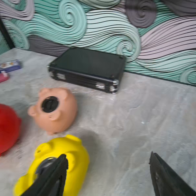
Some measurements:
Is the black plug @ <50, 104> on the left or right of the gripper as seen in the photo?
left

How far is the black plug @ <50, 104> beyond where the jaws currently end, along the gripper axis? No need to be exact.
17 cm

